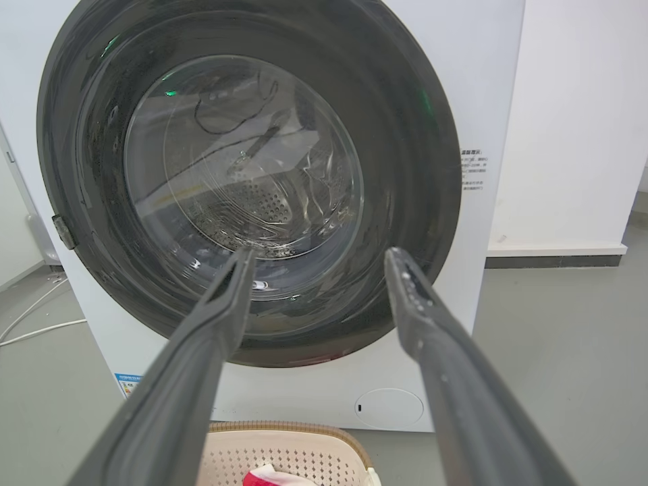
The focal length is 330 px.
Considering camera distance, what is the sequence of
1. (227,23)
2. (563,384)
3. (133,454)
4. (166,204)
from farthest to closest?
(563,384), (166,204), (227,23), (133,454)

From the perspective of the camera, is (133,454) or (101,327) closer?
(133,454)

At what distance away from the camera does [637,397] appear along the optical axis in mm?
615

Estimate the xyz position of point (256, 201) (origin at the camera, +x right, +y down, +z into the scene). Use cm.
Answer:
(-9.3, -5.7, 45.1)

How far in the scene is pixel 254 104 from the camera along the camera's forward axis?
37.6 cm

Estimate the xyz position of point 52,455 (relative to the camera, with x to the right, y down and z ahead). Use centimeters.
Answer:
(-52.8, 41.4, 60.9)

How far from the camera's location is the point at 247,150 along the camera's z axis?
0.416 meters

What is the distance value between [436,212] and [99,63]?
376 millimetres

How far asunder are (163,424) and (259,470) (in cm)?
54.2

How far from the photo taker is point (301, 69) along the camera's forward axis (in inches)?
12.54

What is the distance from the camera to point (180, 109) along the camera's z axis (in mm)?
384

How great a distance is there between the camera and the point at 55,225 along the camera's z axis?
40.6 centimetres

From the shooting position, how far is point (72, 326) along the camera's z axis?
3.228ft

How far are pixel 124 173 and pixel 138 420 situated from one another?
418 millimetres

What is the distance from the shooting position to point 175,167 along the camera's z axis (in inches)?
16.76

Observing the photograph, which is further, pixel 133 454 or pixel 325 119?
pixel 325 119

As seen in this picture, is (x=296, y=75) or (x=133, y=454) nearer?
(x=133, y=454)

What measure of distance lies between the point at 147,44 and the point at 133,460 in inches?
15.03

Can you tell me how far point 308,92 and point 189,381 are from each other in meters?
0.332

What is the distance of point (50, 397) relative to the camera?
0.738m

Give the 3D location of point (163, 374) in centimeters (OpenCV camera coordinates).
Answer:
(-3.4, 2.8, 6.9)

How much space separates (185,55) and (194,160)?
0.430ft

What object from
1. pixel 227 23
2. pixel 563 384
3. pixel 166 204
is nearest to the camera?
pixel 227 23
